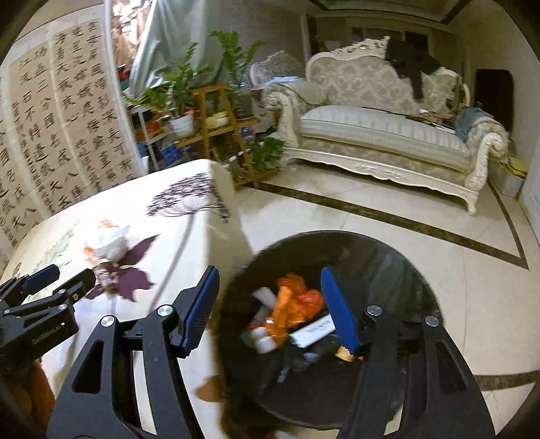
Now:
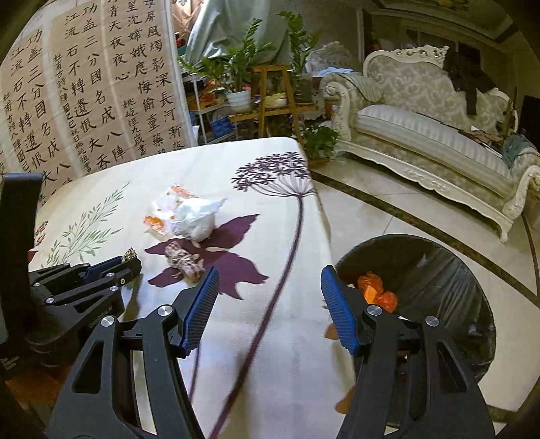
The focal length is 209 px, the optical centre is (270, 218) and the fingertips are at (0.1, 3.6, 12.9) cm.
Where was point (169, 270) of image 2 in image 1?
[97, 286]
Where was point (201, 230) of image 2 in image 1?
[114, 252]
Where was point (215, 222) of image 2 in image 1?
[127, 245]
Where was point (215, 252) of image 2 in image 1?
[125, 269]
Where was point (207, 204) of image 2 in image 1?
[116, 231]
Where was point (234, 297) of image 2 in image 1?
[131, 301]
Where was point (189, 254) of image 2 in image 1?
[108, 272]
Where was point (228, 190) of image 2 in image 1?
[142, 217]
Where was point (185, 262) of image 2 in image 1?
[102, 278]
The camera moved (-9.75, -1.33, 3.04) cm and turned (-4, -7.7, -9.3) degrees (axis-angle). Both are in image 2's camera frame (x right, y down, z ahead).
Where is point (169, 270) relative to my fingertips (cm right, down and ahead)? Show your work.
Same point in image 1: (97, 286)
Lens distortion: too large to triangulate
Estimated depth ≈ 17.8 cm
Right of the camera ≈ -9.7 cm
Down from the camera ≈ 5.0 cm
From the fingertips = (right, down, depth) - fingertips = (-9.7, 5.0, 17.8) - (0.1, 3.6, 12.9) = (-9.8, 1.4, 4.9) cm
Between the fingers? no
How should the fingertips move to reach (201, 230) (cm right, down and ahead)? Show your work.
Same point in image 1: (114, 252)
Lens distortion: too large to triangulate
Estimated depth ≈ 18.9 cm
Right of the camera ≈ -6.5 cm
Down from the camera ≈ 1.2 cm
From the fingertips = (right, down, depth) - fingertips = (-6.5, 1.2, 18.9) - (0.1, 3.6, 12.9) = (-6.6, -2.4, 6.0) cm
Between the fingers? no
